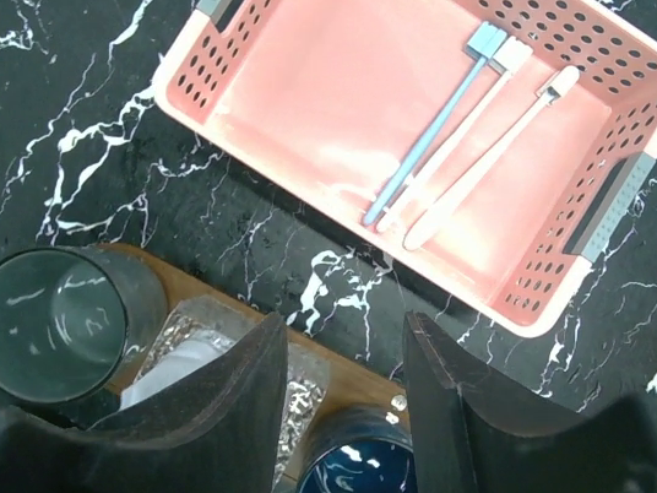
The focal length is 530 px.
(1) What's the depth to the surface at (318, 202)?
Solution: 0.334 metres.
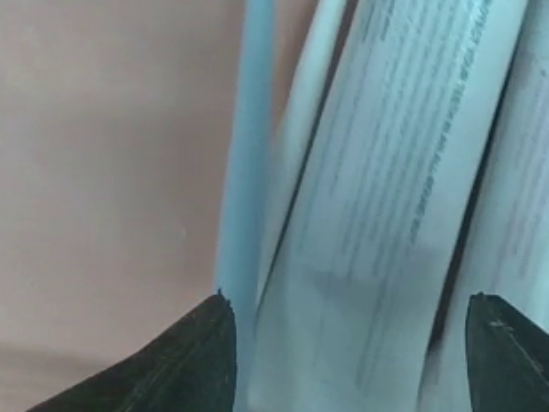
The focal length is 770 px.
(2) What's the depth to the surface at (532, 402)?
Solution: 0.091 metres.
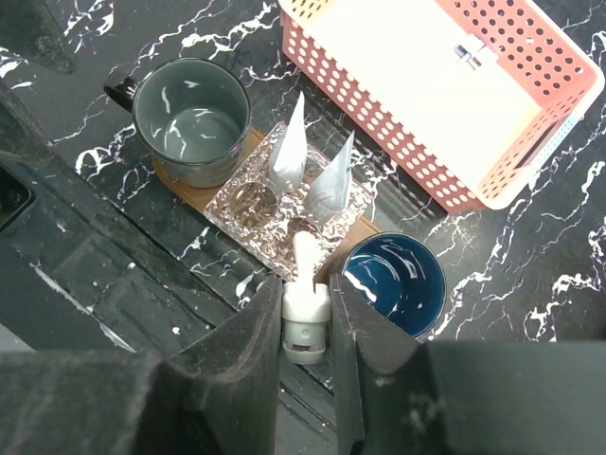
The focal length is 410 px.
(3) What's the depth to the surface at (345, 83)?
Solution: 0.409 metres.
